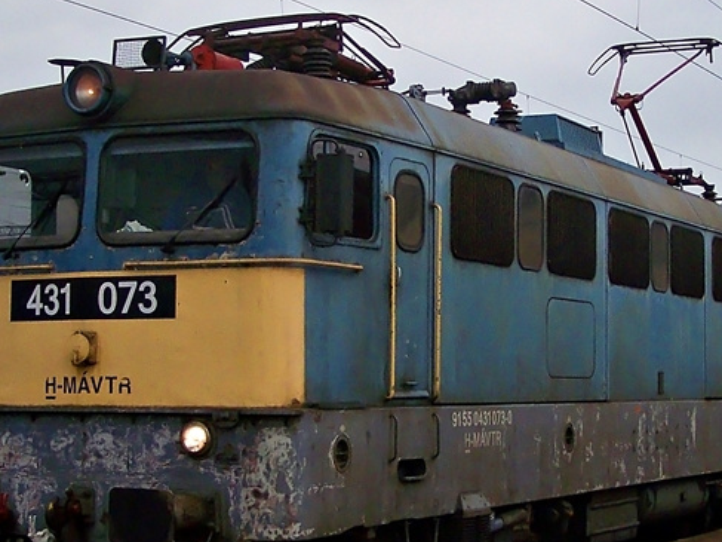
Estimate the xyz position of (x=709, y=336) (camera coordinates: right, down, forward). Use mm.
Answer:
(3433, 641, 14491)

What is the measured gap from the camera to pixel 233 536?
8.20 meters

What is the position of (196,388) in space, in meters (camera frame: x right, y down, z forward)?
(-0.94, 0.67, 8.54)

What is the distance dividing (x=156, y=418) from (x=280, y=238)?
4.10ft

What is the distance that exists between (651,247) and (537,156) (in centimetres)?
232

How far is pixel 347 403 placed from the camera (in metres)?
8.78

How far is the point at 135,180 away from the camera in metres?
9.11

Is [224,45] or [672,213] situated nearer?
[224,45]

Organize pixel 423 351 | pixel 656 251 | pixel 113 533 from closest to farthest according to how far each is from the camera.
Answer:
pixel 113 533 < pixel 423 351 < pixel 656 251

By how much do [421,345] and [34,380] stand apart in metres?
2.42

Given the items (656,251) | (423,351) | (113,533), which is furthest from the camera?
(656,251)

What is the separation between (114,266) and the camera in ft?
29.5

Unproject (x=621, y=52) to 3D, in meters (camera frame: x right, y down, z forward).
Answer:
(3.04, -2.54, 17.29)

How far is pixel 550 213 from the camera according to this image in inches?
447

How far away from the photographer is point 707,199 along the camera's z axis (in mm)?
15505

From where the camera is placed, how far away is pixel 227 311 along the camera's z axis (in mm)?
8517

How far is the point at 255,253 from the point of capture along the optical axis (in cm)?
854

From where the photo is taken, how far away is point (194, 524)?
822 centimetres

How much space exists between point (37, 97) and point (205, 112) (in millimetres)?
1400

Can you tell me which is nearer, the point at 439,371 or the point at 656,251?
the point at 439,371

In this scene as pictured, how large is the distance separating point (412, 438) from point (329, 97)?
2187 millimetres

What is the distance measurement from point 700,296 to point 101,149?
716 cm
